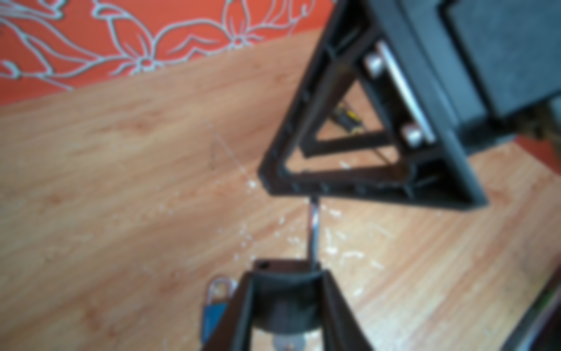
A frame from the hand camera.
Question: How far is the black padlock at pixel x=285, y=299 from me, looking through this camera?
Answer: 8.2 centimetres.

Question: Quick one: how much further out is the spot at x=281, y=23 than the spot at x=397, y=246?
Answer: 26.6 centimetres.

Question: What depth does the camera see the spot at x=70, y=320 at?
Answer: 23.2 centimetres.

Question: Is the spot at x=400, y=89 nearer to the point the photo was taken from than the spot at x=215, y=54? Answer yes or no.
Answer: Yes.

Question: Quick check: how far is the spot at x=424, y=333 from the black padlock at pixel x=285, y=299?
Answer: 28.5 centimetres.

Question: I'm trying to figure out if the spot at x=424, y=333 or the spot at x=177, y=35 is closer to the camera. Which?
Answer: The spot at x=424, y=333.

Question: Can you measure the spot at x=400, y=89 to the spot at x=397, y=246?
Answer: 31.6 centimetres.

